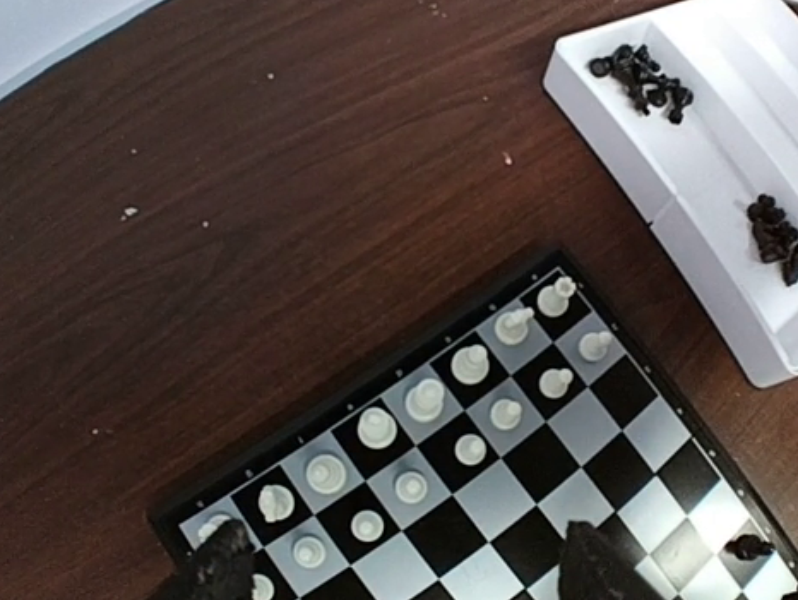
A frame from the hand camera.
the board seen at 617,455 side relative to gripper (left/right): right
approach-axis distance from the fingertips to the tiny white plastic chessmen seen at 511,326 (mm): 189
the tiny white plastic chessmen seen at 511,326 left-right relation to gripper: right
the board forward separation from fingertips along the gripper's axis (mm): 154
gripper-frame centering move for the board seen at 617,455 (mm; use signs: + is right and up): [114, -130]
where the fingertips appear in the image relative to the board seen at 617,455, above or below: below
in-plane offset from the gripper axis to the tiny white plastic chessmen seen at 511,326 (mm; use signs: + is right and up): [53, -68]
